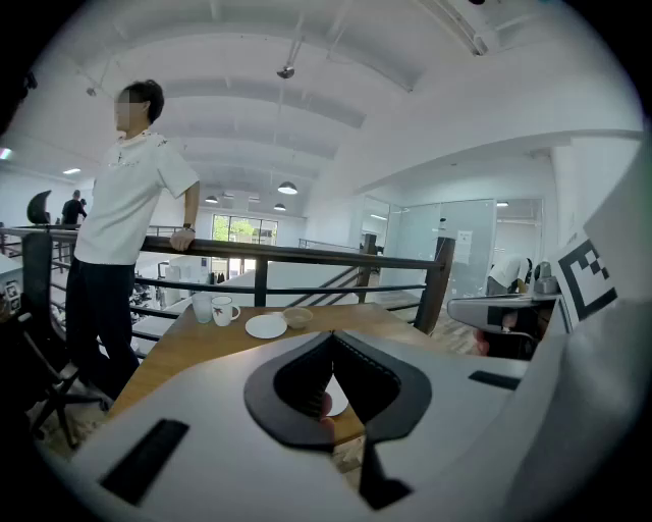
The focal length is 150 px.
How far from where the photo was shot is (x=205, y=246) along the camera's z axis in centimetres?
57.2

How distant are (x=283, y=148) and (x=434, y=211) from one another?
3.81 meters

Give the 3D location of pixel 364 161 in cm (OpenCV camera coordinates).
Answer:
(65.3, -173.9, 246.9)

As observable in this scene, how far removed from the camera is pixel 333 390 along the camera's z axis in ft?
0.98

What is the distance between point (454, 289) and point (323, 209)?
3787 mm

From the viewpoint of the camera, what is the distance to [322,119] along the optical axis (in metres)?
2.29

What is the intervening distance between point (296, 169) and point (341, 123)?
1.81 m

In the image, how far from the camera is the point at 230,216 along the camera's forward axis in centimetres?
411.9

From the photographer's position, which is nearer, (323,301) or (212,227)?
(323,301)

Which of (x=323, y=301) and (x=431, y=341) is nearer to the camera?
(x=431, y=341)

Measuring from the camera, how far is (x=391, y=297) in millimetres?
3174

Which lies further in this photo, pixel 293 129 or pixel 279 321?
pixel 293 129

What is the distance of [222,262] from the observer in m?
4.00

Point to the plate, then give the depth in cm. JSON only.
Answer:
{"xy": [335, 401], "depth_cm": 27.4}

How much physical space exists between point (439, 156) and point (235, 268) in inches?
192.81

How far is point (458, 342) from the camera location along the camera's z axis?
5.211 ft

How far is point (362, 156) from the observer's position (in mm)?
2516

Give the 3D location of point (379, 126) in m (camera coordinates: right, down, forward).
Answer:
(0.861, -2.194, 2.039)
